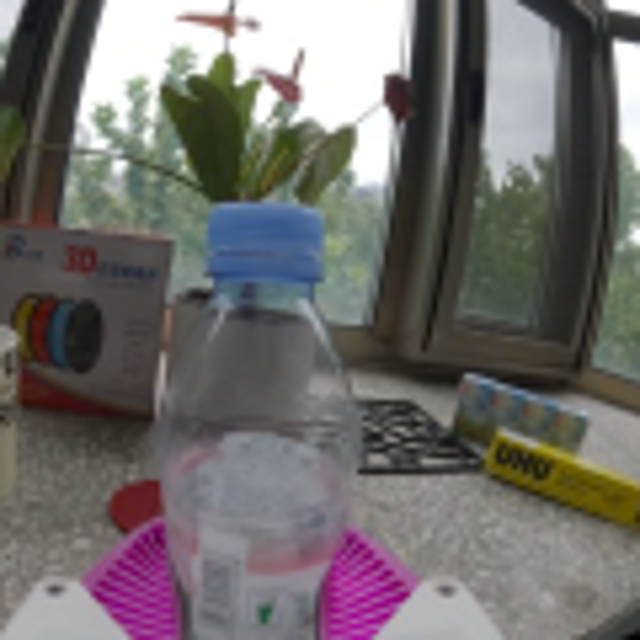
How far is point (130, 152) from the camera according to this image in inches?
29.39

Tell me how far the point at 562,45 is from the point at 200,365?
4.533ft

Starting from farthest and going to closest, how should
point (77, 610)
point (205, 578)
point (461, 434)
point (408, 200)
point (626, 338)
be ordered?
point (626, 338) → point (408, 200) → point (461, 434) → point (205, 578) → point (77, 610)

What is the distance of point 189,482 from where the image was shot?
9.5cm

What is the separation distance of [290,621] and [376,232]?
0.893 m

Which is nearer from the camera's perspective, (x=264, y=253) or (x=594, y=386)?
(x=264, y=253)

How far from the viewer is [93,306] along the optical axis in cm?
46.2

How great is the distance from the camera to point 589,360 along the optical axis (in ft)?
3.669

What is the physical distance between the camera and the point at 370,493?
0.449 metres

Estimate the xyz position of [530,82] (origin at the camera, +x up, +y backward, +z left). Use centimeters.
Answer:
(58.5, -96.4, -55.0)

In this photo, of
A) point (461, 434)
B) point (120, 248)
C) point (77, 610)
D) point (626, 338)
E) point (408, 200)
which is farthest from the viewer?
point (626, 338)

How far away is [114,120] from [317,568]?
83.1 cm

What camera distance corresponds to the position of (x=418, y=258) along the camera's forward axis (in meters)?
0.925

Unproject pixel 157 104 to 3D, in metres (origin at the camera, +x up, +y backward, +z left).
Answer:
(0.395, -0.741, 0.279)

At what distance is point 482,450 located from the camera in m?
0.620

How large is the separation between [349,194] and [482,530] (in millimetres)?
686

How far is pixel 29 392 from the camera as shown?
0.456 metres

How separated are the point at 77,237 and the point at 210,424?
430 mm

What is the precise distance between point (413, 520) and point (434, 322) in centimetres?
54.5

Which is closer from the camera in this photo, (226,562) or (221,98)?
(226,562)

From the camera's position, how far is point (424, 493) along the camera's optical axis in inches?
18.46

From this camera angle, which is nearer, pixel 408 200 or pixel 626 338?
pixel 408 200

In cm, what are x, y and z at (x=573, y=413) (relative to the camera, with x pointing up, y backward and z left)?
(-12.3, -56.6, -35.6)
